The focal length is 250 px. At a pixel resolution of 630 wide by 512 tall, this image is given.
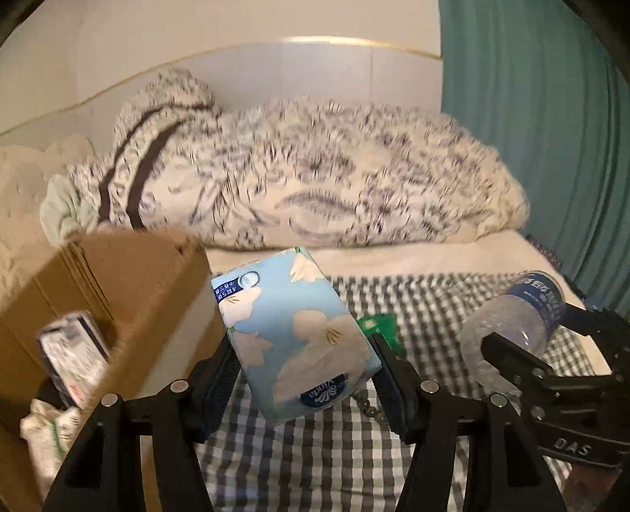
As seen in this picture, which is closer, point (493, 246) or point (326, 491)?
point (326, 491)

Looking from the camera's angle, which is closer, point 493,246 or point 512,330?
point 512,330

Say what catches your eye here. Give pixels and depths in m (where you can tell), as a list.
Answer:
- open cardboard box [149,279]: 0.235 m
- jar [515,316]: 0.111 m
- crumpled white wrapper [51,431]
- light blue tissue pack [293,333]: 0.095 m
- small dark-edged pack [73,357]
- green packet [379,324]: 0.293 m

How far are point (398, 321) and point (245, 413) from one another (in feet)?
0.74

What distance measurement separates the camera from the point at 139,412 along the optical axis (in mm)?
56

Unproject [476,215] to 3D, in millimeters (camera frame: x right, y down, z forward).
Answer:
(353, -95, 468)

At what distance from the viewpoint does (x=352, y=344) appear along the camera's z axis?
0.09 metres

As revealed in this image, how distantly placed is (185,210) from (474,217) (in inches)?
22.63

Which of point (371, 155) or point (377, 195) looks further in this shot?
point (371, 155)

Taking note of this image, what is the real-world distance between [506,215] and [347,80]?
0.85 metres

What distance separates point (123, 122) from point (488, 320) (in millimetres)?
926

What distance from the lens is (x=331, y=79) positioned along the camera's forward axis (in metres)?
0.91

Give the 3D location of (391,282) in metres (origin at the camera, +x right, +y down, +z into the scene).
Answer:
(0.118, 0.040, 0.379)

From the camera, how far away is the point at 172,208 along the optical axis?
38.7cm

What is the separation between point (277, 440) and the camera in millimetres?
187

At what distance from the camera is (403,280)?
377 mm

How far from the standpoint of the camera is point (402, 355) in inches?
10.78

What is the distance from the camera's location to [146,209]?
0.38 meters
